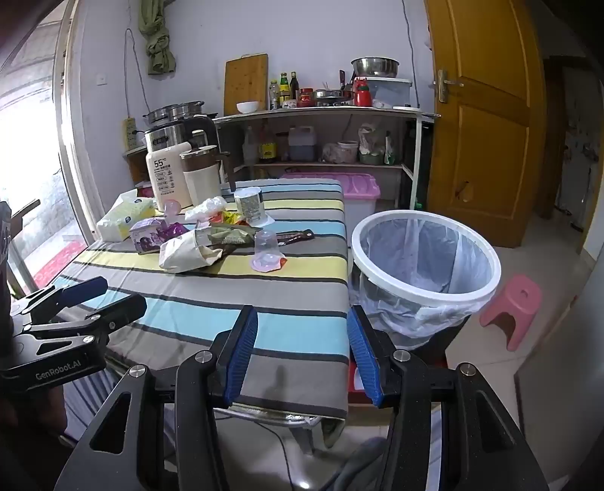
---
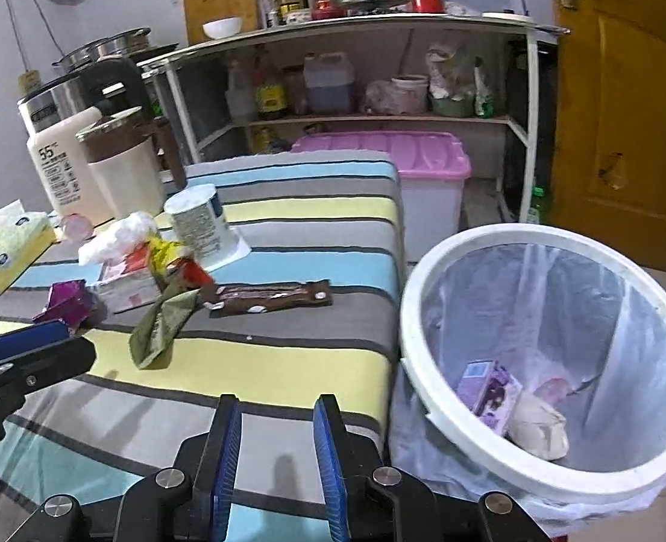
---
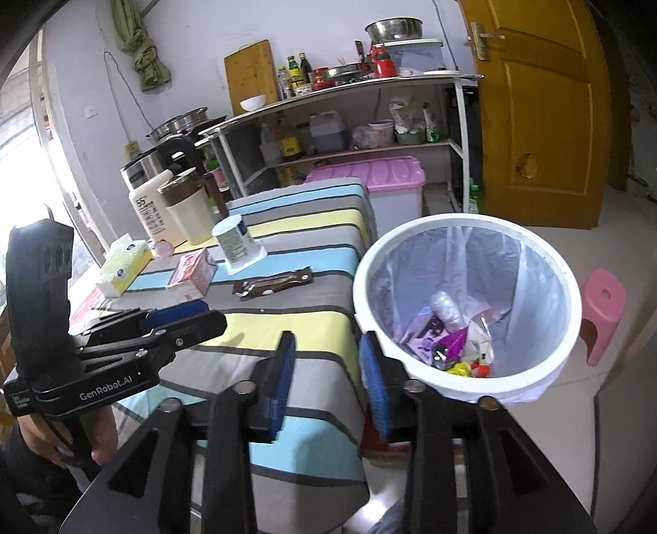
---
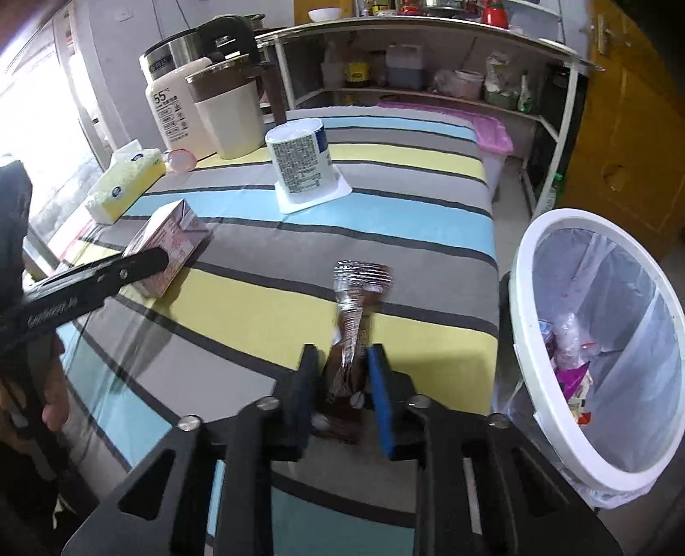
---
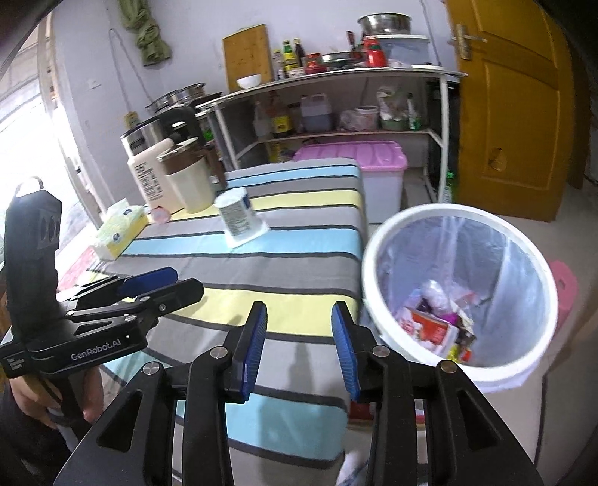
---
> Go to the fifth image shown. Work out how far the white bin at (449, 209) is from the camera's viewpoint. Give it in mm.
267
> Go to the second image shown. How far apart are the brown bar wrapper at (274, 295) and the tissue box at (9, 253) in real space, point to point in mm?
380
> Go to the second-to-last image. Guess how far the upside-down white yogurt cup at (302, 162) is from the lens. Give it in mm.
181
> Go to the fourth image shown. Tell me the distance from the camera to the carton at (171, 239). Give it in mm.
165
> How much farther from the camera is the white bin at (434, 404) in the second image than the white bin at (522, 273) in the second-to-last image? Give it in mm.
43
